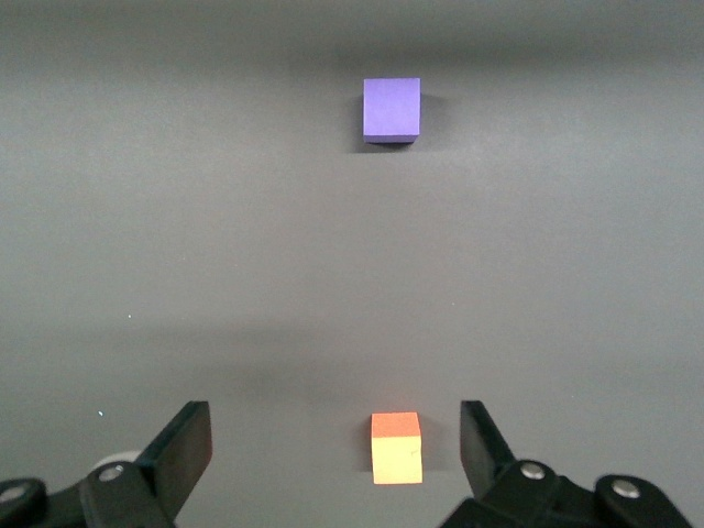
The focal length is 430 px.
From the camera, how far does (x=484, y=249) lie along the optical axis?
0.533m

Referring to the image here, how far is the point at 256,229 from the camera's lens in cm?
54.3

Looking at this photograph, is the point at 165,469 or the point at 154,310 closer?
the point at 165,469

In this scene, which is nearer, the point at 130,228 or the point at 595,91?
the point at 595,91

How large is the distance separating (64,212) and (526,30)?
0.620 meters

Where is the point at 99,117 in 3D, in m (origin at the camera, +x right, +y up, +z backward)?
(-0.322, 0.188, -0.532)

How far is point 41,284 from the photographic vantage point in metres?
0.569

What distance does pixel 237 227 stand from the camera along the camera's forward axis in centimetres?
54.4

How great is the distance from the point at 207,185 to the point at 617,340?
1.837 feet

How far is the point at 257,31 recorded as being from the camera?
0.509m

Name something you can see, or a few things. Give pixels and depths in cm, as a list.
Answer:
- orange block (396, 449): 51.1 cm

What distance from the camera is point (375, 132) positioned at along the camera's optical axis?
46.5 cm

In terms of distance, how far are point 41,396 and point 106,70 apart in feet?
1.483

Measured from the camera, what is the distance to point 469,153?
517mm

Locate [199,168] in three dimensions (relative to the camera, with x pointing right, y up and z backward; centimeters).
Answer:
(-19.6, 12.2, -53.5)

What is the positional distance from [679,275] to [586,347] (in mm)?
142

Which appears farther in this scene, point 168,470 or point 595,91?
point 595,91

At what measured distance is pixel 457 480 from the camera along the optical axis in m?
0.581
